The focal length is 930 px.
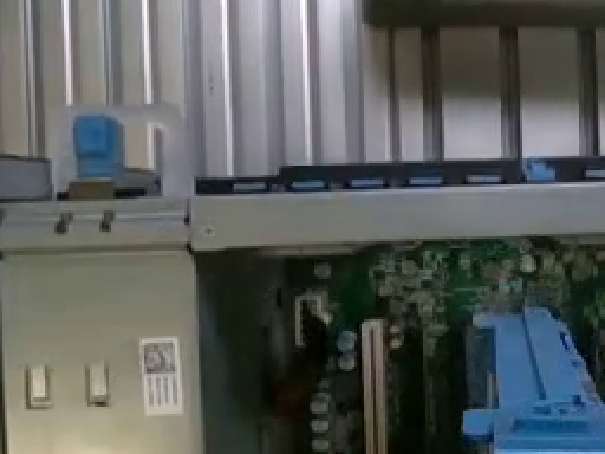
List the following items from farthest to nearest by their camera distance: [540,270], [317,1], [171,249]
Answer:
[317,1], [540,270], [171,249]

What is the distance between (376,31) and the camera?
47.2cm

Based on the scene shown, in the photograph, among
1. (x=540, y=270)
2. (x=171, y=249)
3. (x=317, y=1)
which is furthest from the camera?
(x=317, y=1)

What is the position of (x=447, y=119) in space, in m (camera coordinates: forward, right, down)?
(0.467, 0.074, -0.054)

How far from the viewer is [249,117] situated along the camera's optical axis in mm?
483

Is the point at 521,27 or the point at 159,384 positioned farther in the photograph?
the point at 521,27

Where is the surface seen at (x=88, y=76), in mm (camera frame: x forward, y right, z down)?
(497, -105, -76)

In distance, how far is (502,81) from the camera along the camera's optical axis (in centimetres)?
46.2

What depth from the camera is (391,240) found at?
0.997 ft

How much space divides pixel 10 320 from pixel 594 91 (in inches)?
11.38

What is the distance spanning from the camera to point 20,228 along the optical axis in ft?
1.065

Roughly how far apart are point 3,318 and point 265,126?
190 millimetres

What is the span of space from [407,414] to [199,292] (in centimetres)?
16.8

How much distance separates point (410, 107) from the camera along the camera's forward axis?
0.470 meters

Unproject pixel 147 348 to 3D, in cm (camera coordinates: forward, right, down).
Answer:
(32.3, -5.0, 4.0)

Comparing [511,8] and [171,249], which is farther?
[511,8]

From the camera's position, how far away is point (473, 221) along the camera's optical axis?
29.9 cm

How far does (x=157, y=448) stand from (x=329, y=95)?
217 millimetres

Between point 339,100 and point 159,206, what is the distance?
0.587ft

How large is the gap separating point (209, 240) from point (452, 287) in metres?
0.175

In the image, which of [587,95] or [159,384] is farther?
[587,95]

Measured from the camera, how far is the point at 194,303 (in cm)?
32.0

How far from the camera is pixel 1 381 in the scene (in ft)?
1.086
